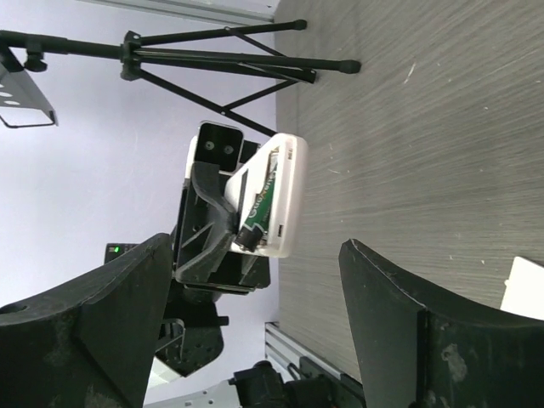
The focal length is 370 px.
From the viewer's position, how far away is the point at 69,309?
0.074 meters

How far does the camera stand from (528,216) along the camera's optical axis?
280 mm

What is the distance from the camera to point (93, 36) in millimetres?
760

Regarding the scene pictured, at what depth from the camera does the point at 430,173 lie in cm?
37.6

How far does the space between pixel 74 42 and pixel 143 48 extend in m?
0.090

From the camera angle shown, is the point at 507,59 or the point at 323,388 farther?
the point at 323,388

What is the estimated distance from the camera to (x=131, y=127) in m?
0.778

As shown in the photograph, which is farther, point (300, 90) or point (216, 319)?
point (300, 90)

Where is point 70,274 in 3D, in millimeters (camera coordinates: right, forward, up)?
(-404, 723, -143)

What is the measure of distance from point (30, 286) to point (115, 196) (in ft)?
0.776

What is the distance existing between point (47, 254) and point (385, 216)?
648mm

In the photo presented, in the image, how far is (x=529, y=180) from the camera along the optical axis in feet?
0.919

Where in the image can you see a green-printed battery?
[261,200]

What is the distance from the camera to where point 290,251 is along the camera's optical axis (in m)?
0.155

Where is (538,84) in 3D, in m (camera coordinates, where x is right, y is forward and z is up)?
(0.197, 0.274, 0.088)

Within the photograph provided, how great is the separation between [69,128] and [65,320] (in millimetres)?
789

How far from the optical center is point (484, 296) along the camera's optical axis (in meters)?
0.314

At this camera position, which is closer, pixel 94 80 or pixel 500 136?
pixel 500 136
